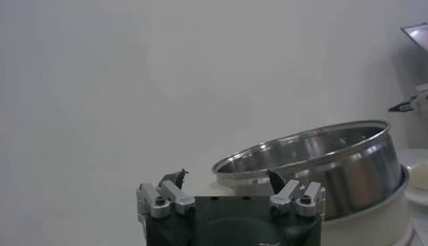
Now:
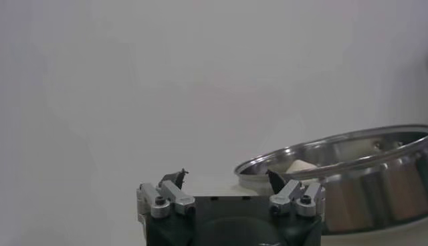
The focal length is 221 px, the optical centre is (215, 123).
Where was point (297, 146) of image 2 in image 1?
[272, 142]
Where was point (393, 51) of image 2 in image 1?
[358, 50]
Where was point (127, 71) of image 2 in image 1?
[100, 69]
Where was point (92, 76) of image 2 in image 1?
[63, 74]
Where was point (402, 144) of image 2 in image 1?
[363, 139]
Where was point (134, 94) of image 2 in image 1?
[108, 93]
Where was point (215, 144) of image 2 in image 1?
[193, 142]
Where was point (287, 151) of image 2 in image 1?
[263, 147]
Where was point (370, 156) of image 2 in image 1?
[334, 152]
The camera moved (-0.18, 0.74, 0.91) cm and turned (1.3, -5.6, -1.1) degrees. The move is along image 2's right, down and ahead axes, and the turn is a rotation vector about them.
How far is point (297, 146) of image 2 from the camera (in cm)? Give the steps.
Same point in image 1: (272, 142)
Lens distortion: small
Without the rotation = (272, 142) rotated by (-1.3, 5.6, 1.1) degrees = (295, 149)
Parallax in y = 149 - 146 = 3 px, too small to triangulate
Depth: about 47.7 cm
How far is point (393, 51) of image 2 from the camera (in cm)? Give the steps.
Same point in image 1: (358, 50)
Lens distortion: small
Without the rotation = (358, 50) rotated by (-1.3, 5.6, 1.1) degrees = (391, 54)
Parallax in y = 54 - 51 = 3 px, too small to triangulate
Depth: about 79.2 cm
